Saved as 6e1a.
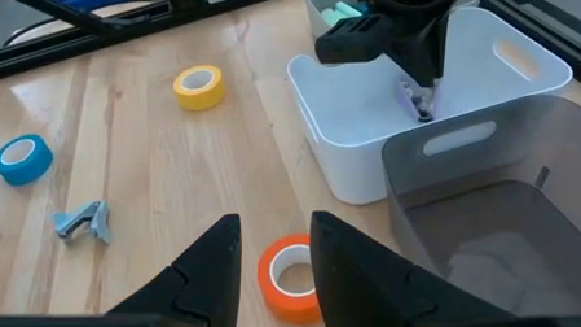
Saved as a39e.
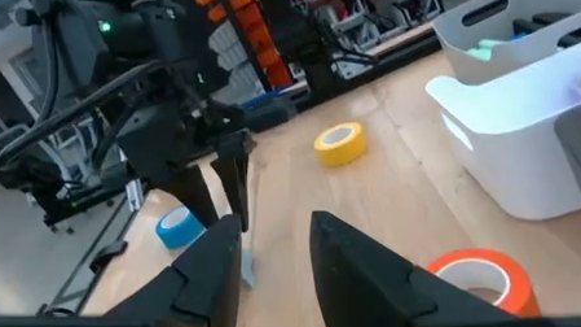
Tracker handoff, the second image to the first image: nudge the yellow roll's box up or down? up
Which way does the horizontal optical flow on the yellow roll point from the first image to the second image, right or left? right
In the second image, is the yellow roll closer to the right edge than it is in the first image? yes
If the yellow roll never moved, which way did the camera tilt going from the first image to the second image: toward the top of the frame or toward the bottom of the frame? toward the top of the frame
